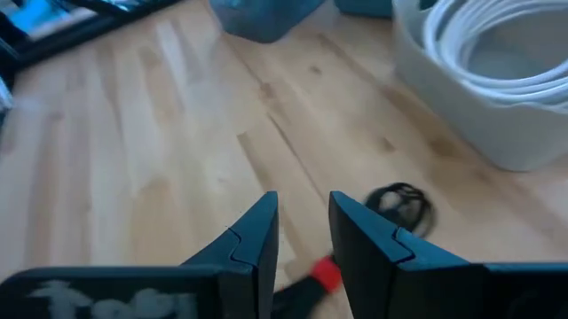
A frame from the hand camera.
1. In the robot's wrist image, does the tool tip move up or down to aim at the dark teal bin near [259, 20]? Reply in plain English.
For the fingers to point right at the dark teal bin near [259, 20], the wrist-cam view says move up.
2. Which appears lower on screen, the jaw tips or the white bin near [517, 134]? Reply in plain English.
In the image, the jaw tips appear lower than the white bin near [517, 134].
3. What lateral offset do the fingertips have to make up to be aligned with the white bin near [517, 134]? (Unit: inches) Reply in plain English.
To line the gripper up with the white bin near [517, 134], it needs to move 6.5 in right.
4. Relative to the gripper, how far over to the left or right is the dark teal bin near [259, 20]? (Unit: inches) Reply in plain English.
Compared with the fingertips, the dark teal bin near [259, 20] sits off to the side by 1.7 in left.
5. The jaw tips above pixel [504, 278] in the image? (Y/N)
Y.
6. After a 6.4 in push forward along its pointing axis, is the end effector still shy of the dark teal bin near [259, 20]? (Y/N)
Y
